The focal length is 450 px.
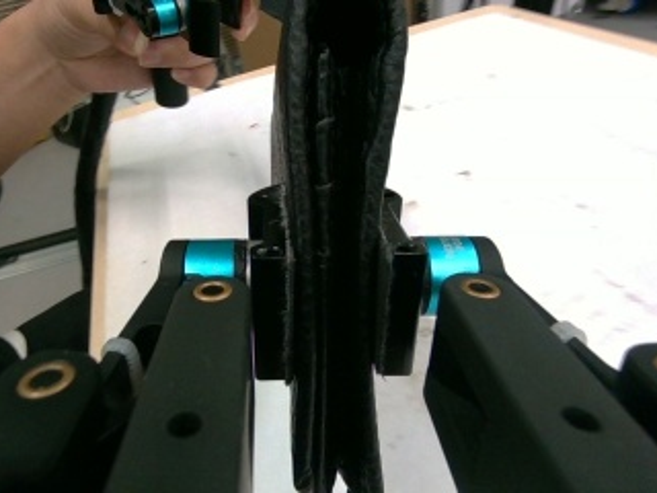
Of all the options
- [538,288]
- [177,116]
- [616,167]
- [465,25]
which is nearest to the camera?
[538,288]

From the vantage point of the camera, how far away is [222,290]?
0.076 meters

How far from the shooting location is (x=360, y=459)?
97 millimetres

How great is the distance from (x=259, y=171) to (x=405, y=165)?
0.116 metres

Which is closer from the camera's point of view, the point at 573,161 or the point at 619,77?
the point at 573,161

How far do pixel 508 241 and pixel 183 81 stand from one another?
22.6cm

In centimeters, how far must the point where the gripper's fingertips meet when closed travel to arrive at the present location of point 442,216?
19.8

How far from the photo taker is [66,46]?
0.281m

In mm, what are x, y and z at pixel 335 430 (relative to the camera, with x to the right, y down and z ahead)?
(1, 40, 97)

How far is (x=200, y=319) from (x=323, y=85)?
45 millimetres

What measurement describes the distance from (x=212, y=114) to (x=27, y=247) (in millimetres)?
1396

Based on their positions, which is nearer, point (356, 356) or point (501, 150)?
point (356, 356)

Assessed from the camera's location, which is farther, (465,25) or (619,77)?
(465,25)

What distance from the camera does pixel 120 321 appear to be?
25.5 cm

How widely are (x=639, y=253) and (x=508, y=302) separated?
0.223 m

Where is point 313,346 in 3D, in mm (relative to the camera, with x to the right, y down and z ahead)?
(-3, 20, 90)

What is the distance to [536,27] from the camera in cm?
53.5

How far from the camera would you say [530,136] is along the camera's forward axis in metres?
0.356

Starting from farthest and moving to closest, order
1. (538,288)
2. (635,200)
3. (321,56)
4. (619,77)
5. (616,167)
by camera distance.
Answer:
(619,77), (616,167), (635,200), (538,288), (321,56)

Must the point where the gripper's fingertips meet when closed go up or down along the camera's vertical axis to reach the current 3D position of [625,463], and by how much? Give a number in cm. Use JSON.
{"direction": "down", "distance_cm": 1.6}

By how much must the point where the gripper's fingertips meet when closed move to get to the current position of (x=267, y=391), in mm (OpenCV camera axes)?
(-27, 62, 98)

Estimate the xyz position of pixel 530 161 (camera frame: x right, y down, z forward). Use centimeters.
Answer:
(14.2, -6.0, 33.0)

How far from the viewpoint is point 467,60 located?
48.8 cm

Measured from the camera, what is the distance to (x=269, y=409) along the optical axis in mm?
203

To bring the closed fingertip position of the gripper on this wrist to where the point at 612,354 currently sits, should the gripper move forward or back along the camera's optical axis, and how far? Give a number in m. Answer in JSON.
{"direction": "forward", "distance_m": 0.096}

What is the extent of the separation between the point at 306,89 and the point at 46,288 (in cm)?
154.7

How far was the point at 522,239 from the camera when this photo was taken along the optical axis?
271 mm
